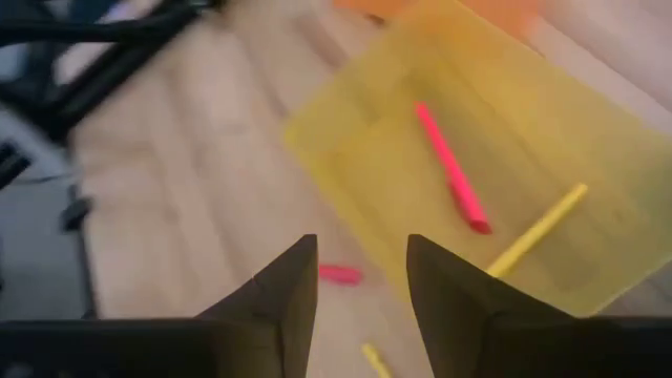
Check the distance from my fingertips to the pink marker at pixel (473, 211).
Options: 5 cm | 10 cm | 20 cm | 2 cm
20 cm
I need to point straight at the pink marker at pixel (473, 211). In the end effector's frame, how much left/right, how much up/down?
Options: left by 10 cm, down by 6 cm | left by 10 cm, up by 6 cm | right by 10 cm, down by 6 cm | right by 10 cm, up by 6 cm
right by 10 cm, down by 6 cm
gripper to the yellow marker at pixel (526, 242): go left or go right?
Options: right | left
right
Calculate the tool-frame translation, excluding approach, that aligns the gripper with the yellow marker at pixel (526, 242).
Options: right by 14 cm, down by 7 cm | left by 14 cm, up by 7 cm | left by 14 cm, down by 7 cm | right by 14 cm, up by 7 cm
right by 14 cm, down by 7 cm
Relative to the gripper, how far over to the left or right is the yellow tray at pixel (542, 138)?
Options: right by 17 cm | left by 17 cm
right by 17 cm
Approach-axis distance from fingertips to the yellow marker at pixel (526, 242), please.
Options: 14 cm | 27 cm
14 cm
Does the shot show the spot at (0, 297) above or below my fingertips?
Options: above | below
below
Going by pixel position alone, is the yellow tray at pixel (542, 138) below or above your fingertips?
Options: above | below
above
